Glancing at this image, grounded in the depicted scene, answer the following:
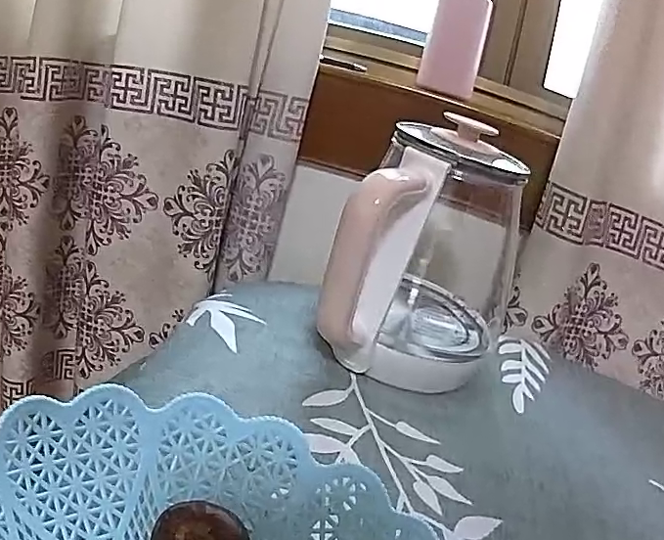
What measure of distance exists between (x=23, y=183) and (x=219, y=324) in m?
0.331

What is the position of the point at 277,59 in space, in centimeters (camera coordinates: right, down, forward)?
(-5.0, -22.9, 62.2)

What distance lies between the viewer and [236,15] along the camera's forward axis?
58.0cm

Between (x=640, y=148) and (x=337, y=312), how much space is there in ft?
1.358

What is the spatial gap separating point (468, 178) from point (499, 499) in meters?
0.221

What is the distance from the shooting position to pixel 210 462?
26.0cm

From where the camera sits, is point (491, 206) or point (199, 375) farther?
point (491, 206)

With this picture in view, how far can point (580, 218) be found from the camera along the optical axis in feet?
1.900

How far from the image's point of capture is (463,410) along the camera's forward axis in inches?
17.89

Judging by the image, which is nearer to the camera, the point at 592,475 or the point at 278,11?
the point at 592,475

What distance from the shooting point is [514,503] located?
35.4 centimetres

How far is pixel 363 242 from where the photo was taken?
1.278 feet

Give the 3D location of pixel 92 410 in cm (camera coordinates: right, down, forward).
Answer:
(-10.1, 5.8, 23.6)

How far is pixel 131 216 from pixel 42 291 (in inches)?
6.13

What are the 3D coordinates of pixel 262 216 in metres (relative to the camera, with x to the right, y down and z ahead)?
(-0.076, -0.060, 0.675)

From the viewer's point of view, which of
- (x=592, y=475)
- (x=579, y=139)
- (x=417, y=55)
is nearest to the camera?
(x=592, y=475)

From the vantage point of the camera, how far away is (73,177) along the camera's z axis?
660 millimetres

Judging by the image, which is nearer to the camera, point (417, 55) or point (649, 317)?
point (649, 317)

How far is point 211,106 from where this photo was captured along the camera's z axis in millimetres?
602

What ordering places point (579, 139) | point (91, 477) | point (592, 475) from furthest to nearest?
point (579, 139) → point (592, 475) → point (91, 477)

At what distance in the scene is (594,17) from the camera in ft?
2.375

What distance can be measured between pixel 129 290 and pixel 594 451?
51.1cm

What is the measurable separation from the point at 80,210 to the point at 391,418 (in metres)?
0.453
